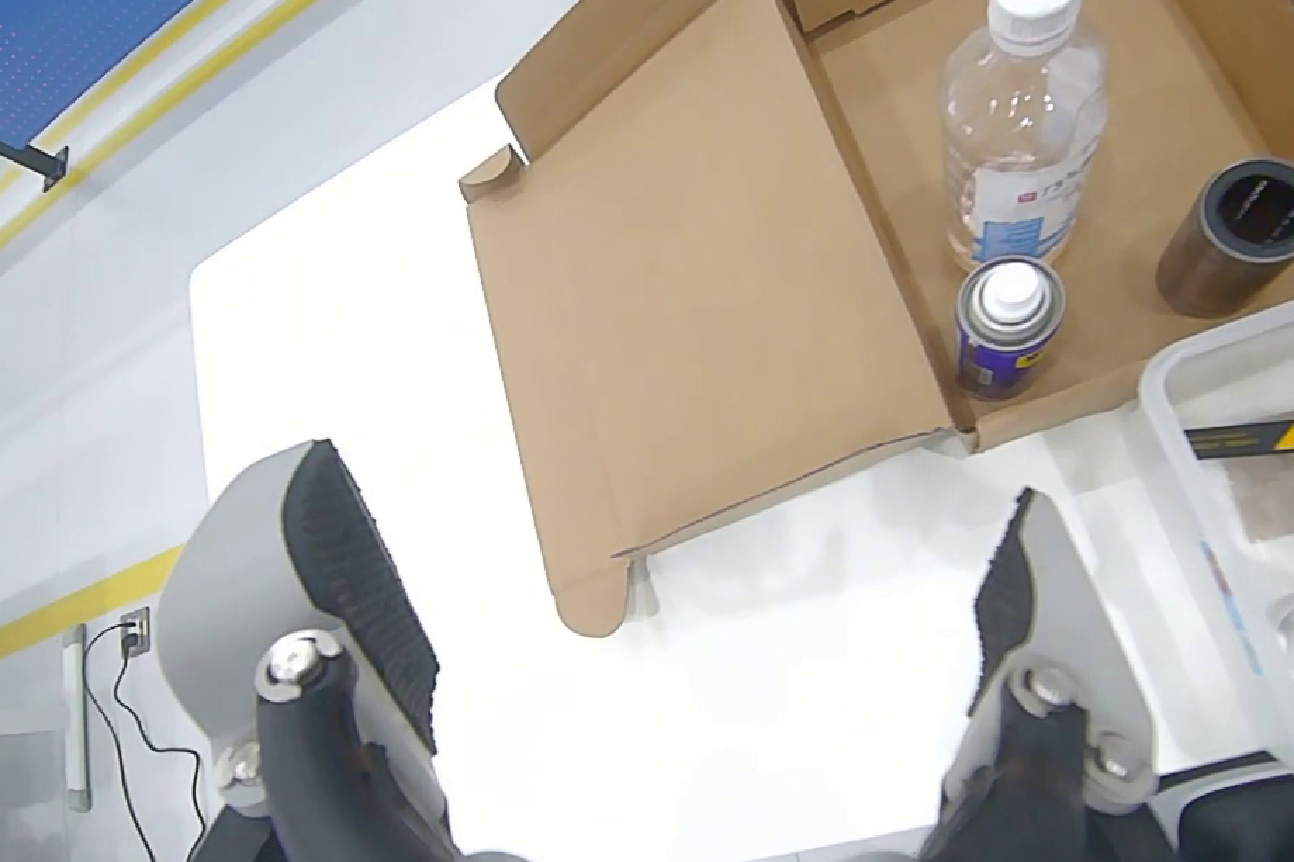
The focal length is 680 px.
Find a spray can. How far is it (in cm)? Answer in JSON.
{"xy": [1010, 326], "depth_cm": 28.3}
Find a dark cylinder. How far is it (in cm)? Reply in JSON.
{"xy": [1242, 248], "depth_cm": 28.3}
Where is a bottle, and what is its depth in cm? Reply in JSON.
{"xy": [1024, 131], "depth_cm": 25.7}
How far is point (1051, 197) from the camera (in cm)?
29.3
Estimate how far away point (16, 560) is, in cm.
195.4
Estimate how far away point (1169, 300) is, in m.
0.346
